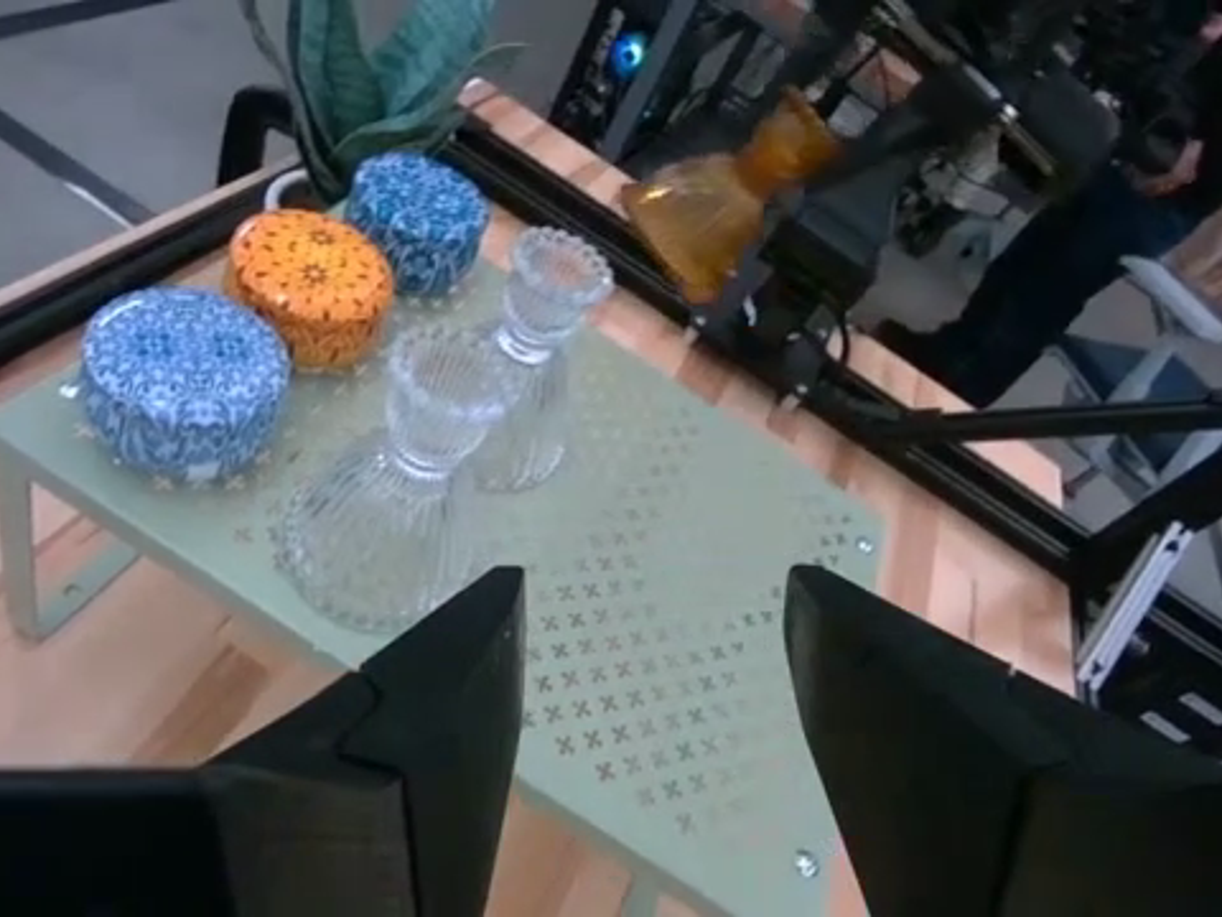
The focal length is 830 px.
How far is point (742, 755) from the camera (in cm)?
32.1
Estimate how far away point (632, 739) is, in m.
0.304
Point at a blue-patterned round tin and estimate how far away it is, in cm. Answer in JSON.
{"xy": [187, 370], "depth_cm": 25.9}
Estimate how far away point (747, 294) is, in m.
0.744
